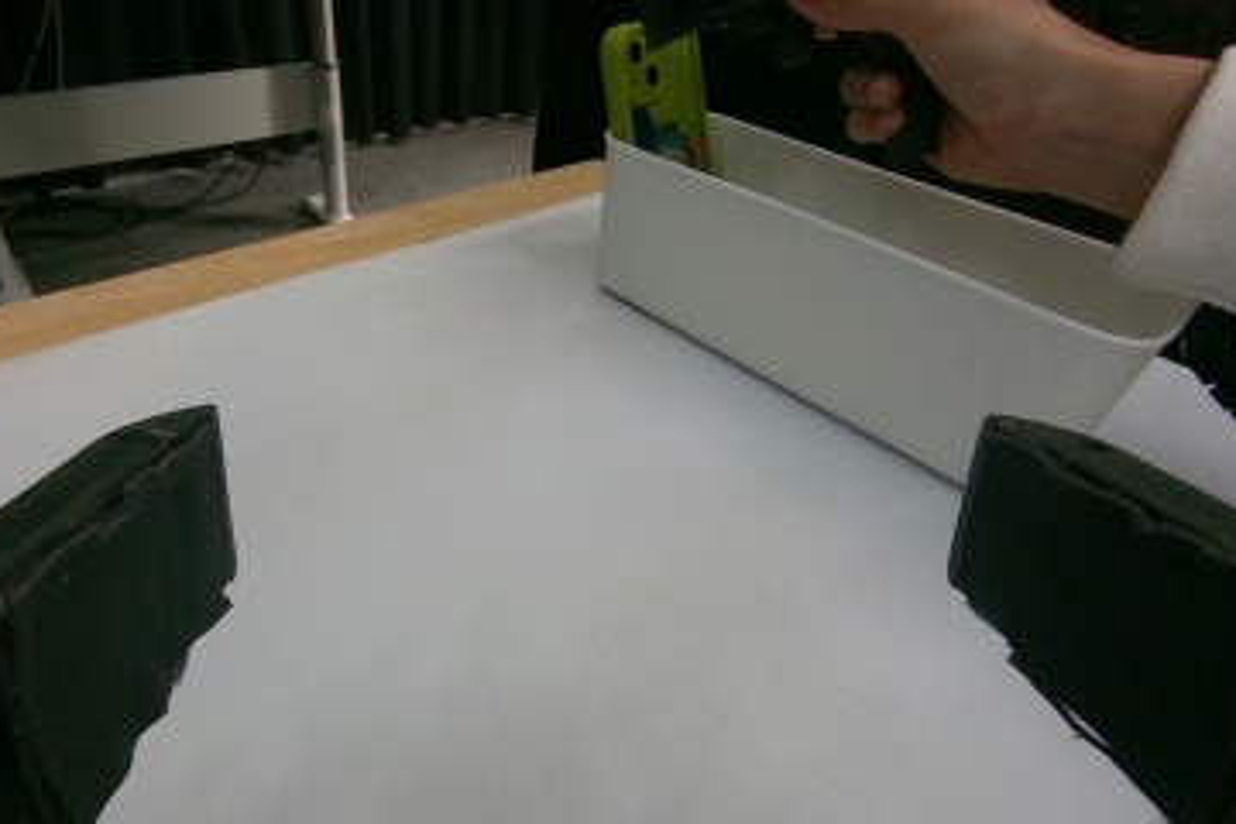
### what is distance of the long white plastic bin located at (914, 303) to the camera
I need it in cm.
I'd say 32.0 cm.

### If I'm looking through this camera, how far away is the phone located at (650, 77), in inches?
It's roughly 16.5 in from the lens.

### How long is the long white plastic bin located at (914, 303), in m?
Roughly 0.255 m at its longest.

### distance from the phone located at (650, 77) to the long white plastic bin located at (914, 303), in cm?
19.8 cm

